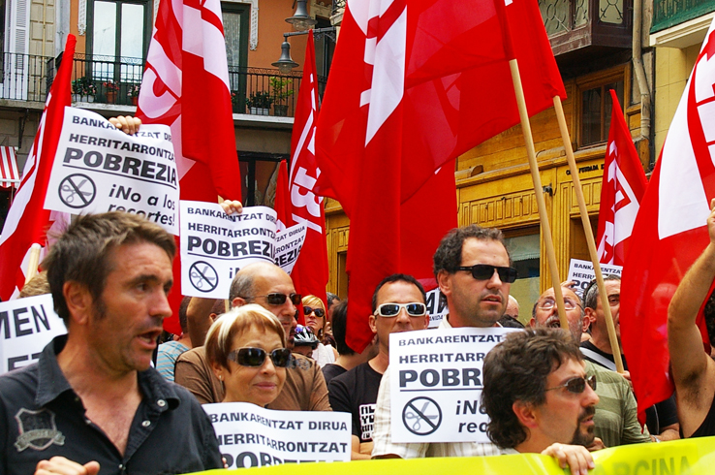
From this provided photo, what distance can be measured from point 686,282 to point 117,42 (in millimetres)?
28395

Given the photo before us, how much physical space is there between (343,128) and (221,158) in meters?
1.63

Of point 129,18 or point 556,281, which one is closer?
point 556,281

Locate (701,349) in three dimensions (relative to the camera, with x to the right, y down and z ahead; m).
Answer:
(1.32, 0.43, 4.76)

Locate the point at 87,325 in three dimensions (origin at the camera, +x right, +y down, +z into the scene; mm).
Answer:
(-668, 218, 3168)

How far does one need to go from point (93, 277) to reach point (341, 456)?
4.92ft

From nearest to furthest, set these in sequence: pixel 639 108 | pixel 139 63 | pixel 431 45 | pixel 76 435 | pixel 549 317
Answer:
pixel 76 435, pixel 431 45, pixel 549 317, pixel 639 108, pixel 139 63

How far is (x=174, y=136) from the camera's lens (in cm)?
769

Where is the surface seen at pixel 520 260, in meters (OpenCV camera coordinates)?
(3.06, 0.43, 23.54)

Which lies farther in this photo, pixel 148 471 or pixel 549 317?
pixel 549 317

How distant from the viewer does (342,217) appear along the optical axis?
99.1ft

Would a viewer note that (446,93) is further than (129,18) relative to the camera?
No

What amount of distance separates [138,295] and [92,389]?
0.26 meters

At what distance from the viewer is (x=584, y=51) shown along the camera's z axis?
21.4m

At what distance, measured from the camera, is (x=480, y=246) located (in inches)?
190

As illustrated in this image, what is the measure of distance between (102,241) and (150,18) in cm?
2995

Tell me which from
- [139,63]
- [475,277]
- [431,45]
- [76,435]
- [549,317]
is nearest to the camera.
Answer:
[76,435]

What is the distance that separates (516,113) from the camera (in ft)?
18.6

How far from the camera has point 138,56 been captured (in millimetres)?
31869

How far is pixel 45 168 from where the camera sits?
25.5 feet

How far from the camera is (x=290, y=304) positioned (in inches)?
234

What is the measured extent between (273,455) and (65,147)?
8.36 ft

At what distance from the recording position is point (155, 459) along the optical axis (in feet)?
10.5
